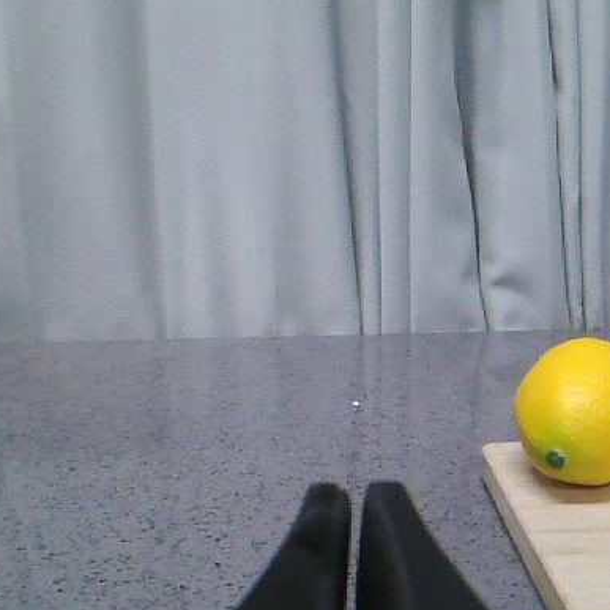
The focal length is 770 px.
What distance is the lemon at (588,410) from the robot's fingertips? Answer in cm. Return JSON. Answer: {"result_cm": 25.6}
